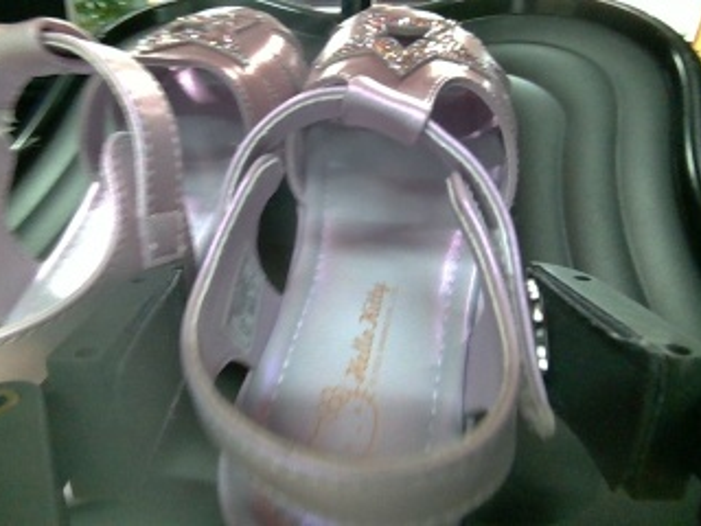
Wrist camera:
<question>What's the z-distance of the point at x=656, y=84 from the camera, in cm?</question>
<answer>19.4 centimetres</answer>
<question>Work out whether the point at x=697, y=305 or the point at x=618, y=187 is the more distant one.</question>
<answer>the point at x=618, y=187</answer>
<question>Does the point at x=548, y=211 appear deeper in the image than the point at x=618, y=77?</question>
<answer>no</answer>
